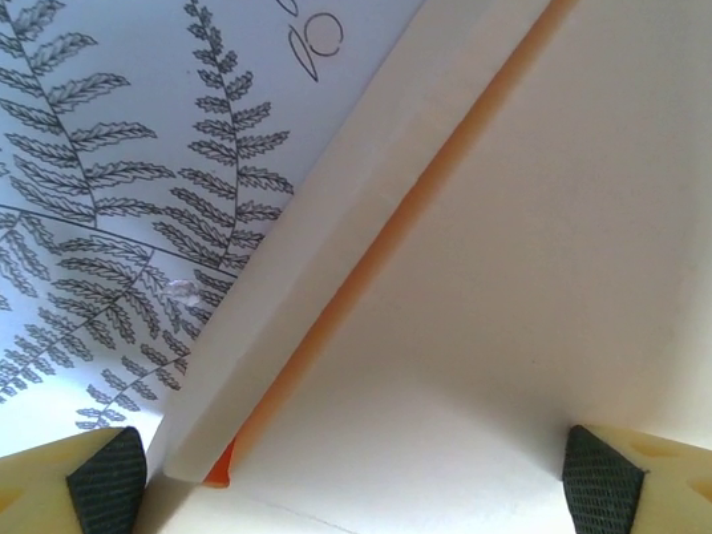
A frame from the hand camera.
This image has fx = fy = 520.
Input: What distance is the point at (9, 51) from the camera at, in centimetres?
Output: 8.4 cm
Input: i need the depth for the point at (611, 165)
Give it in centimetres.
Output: 7.1 cm
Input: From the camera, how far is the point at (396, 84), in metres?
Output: 0.082 m
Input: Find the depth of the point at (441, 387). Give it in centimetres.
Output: 8.1 cm
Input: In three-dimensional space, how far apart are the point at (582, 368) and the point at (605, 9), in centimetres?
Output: 5.3 cm
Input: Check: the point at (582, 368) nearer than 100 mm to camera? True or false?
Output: true
